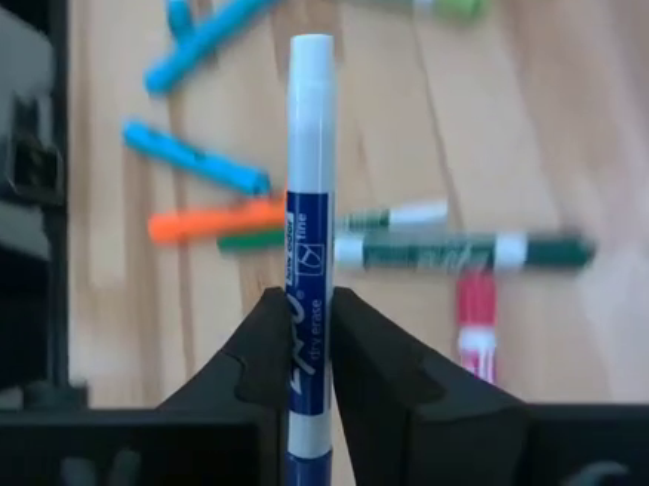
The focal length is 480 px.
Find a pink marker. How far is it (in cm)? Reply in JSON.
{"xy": [476, 280], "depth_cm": 23.2}
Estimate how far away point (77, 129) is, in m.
0.390
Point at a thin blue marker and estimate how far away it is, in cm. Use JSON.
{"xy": [311, 86], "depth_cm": 9.3}
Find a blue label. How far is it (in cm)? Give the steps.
Position in the image: (308, 220)
Edge pixels: (308, 194), (308, 414)
Size in the image = 414 - 194 = 220 px
True size ≈ 4.6 cm
Distance from the camera = focal length * true size / size in the image = 480 * 4.6 / 220 = 10.0 cm
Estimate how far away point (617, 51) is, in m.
0.240
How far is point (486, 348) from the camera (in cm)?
22.1
